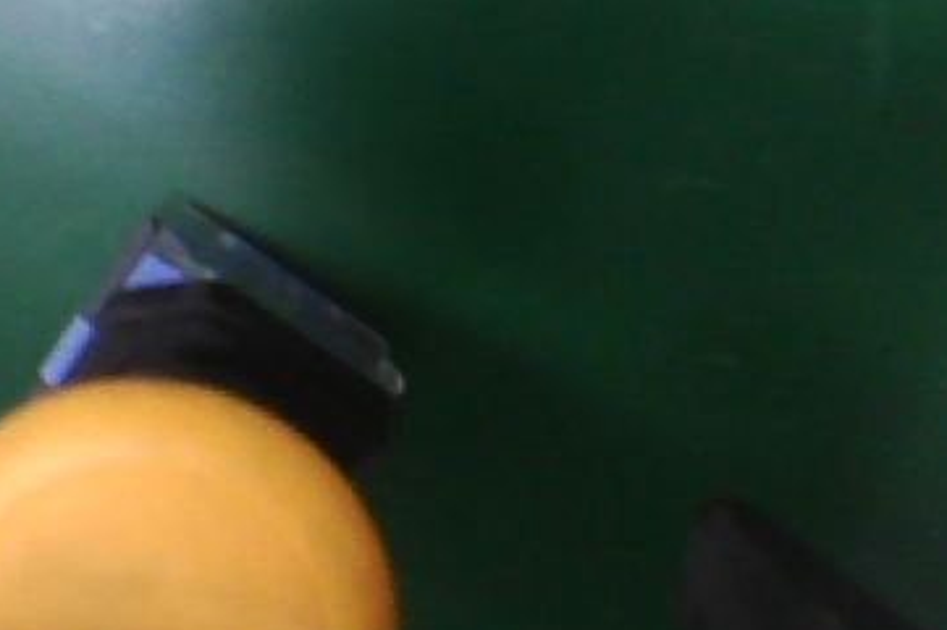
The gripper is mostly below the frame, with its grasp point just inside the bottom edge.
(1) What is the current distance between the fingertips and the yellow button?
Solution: 3.2cm.
